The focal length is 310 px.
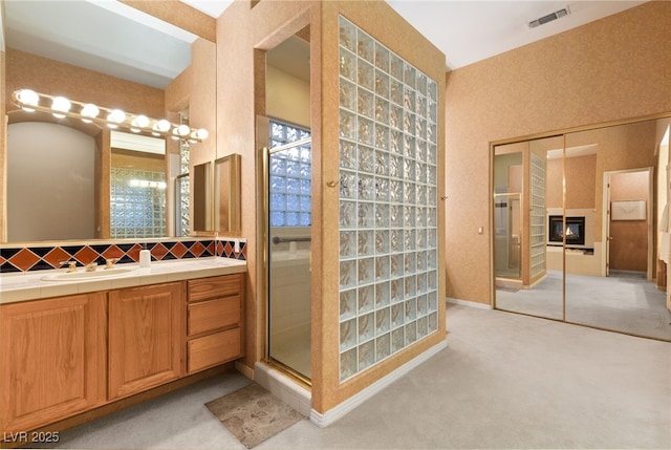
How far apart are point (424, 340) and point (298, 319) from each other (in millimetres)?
1100

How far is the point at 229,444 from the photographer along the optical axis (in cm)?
164

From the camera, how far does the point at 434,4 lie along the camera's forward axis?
118 inches

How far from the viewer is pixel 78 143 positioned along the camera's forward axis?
7.16 ft

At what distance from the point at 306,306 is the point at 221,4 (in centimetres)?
269

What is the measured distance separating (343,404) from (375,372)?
1.17 feet

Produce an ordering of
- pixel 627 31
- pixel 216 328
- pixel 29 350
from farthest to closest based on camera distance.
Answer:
pixel 627 31, pixel 216 328, pixel 29 350

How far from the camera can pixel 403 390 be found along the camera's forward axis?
216 centimetres

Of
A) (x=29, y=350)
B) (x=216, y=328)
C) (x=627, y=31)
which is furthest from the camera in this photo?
(x=627, y=31)

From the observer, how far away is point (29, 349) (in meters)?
1.52

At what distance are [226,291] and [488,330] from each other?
8.99ft

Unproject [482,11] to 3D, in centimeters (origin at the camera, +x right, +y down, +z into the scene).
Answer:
(148, -216, 312)

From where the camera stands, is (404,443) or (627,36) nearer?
(404,443)

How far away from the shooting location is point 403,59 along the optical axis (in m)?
2.41

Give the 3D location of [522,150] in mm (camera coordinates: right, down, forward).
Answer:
(2337, -929, 3861)

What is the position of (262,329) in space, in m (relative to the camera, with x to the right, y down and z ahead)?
(-0.55, 0.80, 2.35)

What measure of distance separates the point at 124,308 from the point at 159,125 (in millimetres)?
1540

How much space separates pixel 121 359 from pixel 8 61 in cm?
197

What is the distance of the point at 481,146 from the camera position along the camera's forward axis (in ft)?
13.6

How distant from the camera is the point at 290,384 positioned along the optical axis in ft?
6.68

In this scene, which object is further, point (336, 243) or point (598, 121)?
point (598, 121)

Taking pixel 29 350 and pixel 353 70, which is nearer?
pixel 29 350

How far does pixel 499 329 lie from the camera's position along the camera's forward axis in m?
3.37
